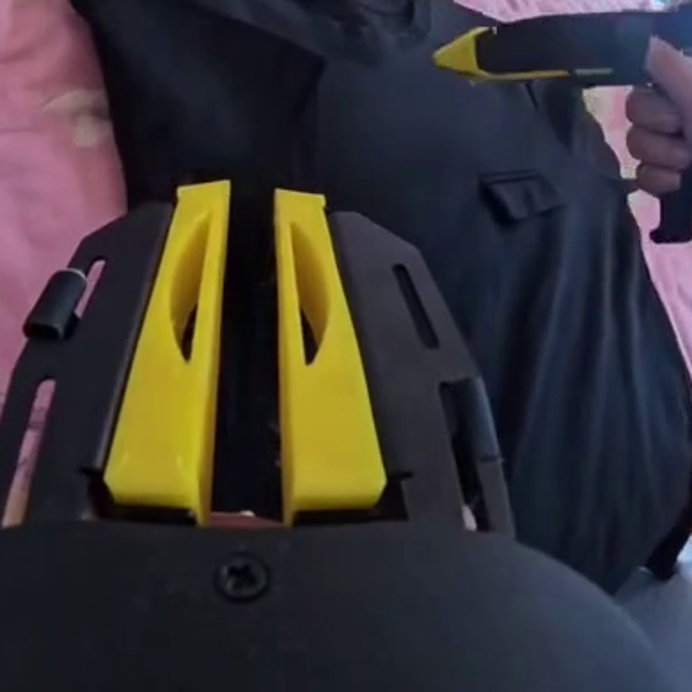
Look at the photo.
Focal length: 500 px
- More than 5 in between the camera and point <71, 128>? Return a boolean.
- true
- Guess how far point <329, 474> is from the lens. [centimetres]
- That's 7.2 cm.
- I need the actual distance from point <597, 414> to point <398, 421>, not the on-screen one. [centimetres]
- About 35.4 cm apart.
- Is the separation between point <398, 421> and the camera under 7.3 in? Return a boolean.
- true
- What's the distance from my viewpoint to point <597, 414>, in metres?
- Approximately 0.376 m.
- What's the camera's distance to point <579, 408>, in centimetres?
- Approximately 36.4 cm.
